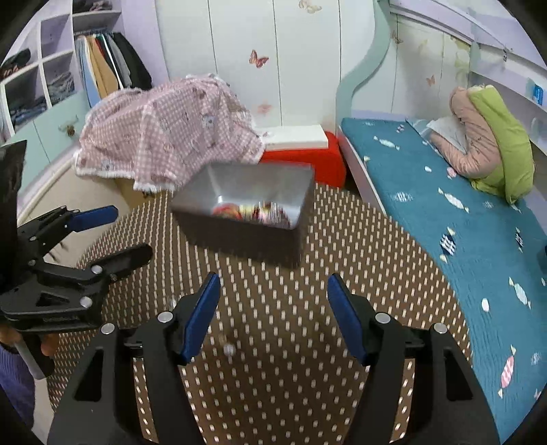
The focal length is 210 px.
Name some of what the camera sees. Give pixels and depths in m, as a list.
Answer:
- small bead (227,349): 0.163 m
- bed (444,212): 0.608 m

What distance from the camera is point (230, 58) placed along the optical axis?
101.6 cm

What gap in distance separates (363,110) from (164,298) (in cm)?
151.2

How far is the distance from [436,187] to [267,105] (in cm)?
112.4

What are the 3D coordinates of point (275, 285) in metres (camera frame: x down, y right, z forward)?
(0.063, 0.002, 0.207)

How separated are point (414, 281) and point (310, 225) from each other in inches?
5.56

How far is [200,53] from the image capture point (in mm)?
974

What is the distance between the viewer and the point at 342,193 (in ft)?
0.97

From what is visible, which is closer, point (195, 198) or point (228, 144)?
point (195, 198)

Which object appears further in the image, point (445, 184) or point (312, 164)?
point (312, 164)

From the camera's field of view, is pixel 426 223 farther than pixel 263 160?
No

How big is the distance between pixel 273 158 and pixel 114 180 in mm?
901

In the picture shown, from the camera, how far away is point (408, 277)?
19.0 cm

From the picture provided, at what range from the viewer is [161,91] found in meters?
0.73

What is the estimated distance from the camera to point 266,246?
201mm

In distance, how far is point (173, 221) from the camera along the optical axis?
11.46 inches

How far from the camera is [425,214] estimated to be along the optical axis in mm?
613

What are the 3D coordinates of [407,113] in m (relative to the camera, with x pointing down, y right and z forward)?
(-0.800, 0.981, 1.156)
